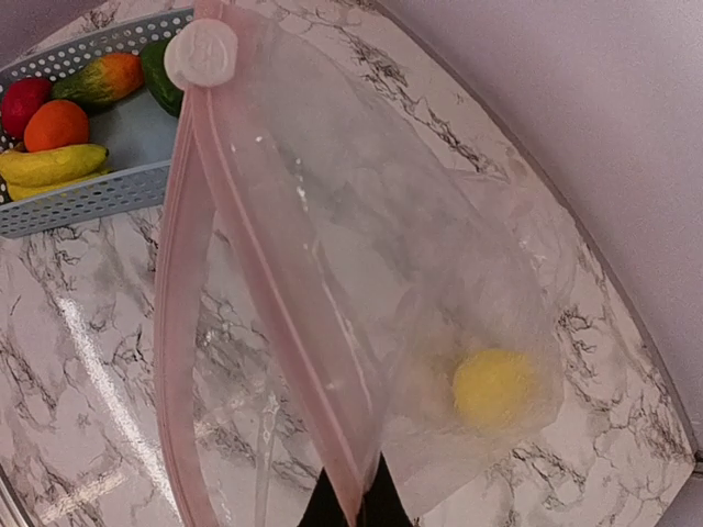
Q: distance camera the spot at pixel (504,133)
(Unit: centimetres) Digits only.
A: 41.4
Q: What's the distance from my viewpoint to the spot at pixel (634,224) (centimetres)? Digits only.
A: 33.7
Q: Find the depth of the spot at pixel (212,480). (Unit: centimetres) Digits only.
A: 28.5
